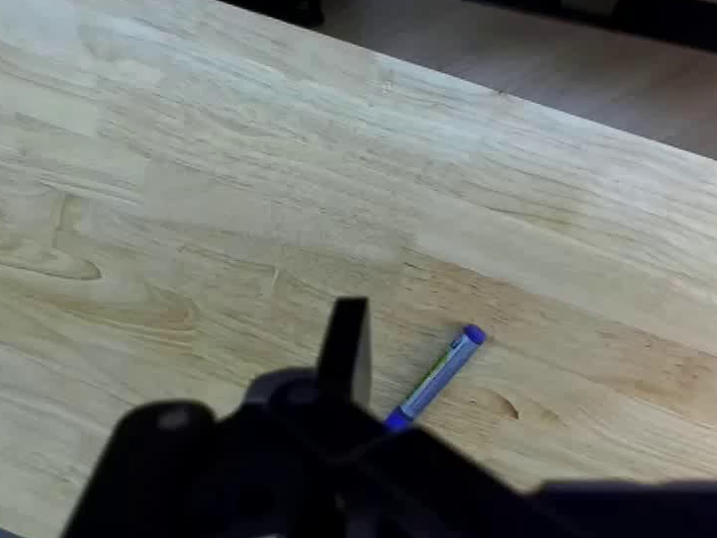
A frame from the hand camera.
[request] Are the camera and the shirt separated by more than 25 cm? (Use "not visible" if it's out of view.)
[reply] not visible
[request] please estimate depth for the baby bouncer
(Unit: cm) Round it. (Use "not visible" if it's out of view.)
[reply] not visible
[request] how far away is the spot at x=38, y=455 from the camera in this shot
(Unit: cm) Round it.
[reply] 69 cm
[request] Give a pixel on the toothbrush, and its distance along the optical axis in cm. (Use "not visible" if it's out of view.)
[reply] not visible
